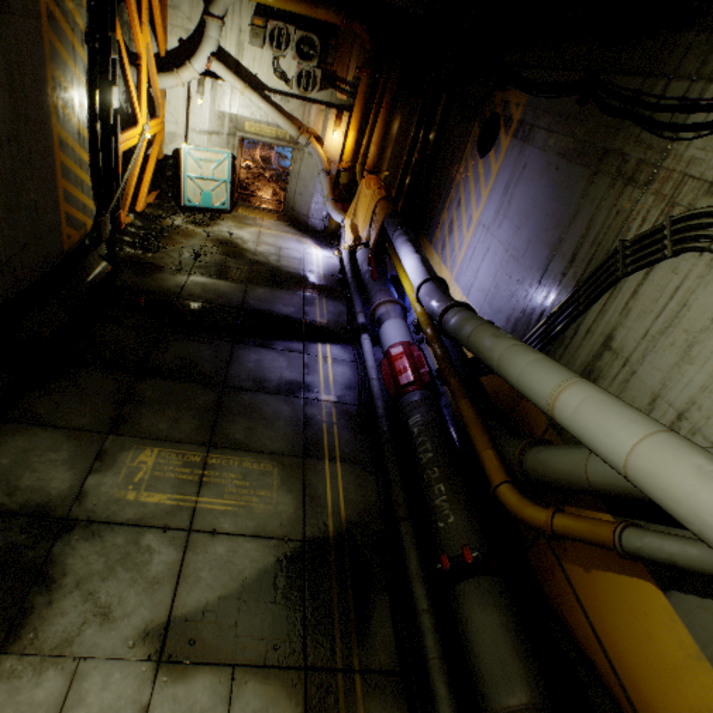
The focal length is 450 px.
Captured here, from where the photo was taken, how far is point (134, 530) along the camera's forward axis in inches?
216

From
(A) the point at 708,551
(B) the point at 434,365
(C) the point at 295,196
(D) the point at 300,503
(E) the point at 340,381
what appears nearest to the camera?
(A) the point at 708,551

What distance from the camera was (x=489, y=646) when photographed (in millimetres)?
4861

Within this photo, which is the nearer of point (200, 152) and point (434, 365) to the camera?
point (434, 365)

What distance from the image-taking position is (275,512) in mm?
6268

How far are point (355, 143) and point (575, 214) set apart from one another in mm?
10568

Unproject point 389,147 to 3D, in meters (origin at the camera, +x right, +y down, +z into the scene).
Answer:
(1.07, -7.02, 15.13)

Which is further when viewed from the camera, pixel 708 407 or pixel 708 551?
pixel 708 407

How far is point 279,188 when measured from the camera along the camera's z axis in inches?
766

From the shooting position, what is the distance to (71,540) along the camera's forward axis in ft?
16.9

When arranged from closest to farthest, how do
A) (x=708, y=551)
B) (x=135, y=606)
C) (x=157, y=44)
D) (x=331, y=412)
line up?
(x=708, y=551) → (x=135, y=606) → (x=331, y=412) → (x=157, y=44)

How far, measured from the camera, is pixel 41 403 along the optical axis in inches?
263

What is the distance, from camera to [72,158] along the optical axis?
849cm

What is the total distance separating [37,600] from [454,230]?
386 inches

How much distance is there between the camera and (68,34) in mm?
7588

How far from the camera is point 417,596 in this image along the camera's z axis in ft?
18.2

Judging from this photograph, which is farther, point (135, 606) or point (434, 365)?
point (434, 365)

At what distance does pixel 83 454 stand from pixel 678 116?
8401 mm

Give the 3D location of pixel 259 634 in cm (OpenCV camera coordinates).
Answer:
(-107, 306, 493)

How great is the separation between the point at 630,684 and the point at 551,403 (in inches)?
112

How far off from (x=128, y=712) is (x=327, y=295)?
979cm

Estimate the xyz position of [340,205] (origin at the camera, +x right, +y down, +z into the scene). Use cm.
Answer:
(-62, -547, 1618)

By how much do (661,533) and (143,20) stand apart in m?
14.8
